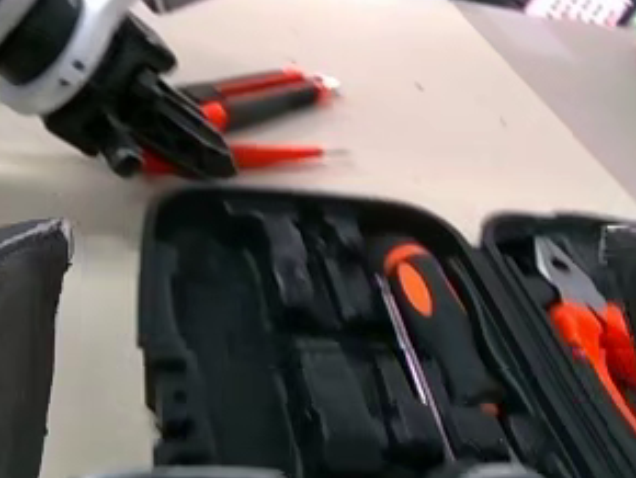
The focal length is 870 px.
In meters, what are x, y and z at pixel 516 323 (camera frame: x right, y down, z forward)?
(0.077, 0.033, 0.341)

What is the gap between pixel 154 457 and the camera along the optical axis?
0.825 ft

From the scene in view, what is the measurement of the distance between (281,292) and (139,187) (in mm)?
104

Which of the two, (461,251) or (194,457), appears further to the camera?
(461,251)

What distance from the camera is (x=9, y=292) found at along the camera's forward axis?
3.14 inches

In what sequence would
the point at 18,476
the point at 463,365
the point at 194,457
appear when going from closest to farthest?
the point at 18,476 < the point at 194,457 < the point at 463,365

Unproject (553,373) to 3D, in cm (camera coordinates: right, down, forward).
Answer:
(8.7, 5.0, 32.4)

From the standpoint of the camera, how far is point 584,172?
546 millimetres

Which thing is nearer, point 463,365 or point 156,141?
point 463,365

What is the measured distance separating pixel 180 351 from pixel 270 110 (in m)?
0.241

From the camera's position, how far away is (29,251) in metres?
0.087

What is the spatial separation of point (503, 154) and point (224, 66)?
18.2 centimetres

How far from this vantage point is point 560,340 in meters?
0.337

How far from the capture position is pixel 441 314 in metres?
0.344

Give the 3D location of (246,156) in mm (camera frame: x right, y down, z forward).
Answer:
(-36, -42, 438)

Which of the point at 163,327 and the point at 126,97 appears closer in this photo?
the point at 163,327

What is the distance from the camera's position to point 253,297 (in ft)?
1.132

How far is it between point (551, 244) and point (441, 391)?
128 millimetres

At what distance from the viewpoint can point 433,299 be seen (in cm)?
35.1

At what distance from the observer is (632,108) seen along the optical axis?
0.670m

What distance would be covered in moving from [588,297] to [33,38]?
9.92 inches

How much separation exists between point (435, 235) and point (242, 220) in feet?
0.283

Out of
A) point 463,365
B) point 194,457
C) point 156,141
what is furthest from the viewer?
point 156,141
